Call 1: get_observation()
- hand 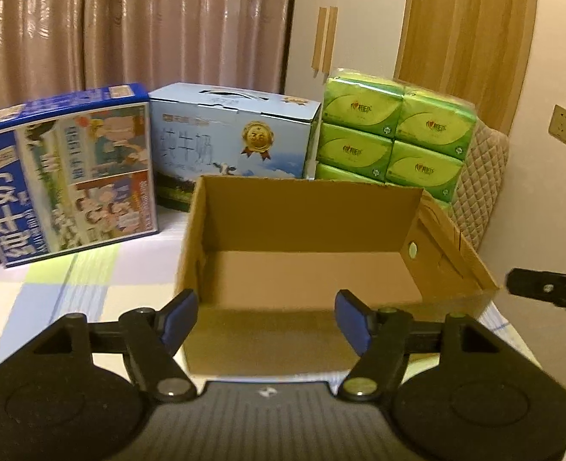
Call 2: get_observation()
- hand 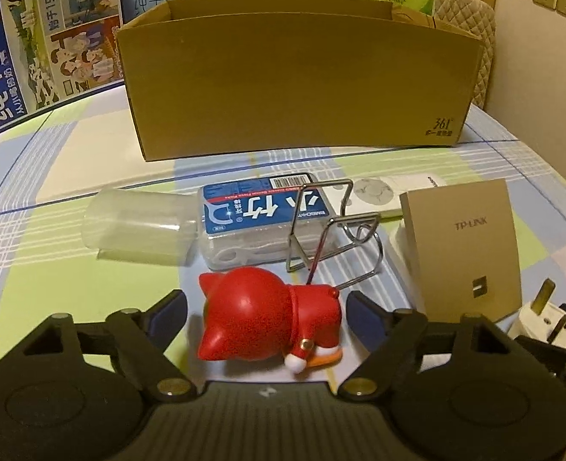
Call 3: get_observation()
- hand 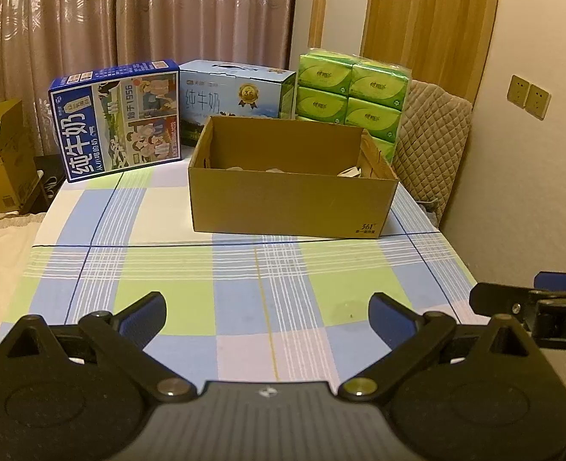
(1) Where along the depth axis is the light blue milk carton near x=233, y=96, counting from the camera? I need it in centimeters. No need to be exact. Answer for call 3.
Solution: Approximately 64 centimetres
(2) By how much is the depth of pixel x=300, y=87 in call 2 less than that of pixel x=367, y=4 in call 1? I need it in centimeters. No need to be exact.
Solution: 38 centimetres
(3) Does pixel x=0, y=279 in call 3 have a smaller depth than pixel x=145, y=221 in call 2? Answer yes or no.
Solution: No
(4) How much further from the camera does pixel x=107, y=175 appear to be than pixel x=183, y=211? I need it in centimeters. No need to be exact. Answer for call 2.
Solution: Approximately 7 centimetres
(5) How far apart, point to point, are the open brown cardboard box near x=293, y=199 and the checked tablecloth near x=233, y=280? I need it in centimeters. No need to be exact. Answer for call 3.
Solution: Approximately 15 centimetres
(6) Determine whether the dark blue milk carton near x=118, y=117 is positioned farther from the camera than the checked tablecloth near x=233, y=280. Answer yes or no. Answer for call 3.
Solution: Yes
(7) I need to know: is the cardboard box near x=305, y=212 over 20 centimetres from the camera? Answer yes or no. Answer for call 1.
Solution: Yes
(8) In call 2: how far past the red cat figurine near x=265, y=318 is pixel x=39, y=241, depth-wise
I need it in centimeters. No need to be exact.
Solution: Approximately 7 centimetres
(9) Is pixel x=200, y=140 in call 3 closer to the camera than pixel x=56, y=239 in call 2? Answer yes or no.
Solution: No
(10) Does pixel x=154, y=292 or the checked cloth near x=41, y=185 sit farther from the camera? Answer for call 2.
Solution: The checked cloth near x=41, y=185
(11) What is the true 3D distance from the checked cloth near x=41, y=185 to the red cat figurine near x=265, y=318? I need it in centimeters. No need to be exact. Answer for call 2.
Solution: Approximately 27 centimetres
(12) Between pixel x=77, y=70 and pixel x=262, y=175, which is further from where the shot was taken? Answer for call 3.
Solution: Pixel x=77, y=70
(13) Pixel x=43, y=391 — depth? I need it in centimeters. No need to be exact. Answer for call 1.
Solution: Approximately 5 centimetres
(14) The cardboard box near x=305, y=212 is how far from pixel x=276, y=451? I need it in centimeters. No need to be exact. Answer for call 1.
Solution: Approximately 40 centimetres
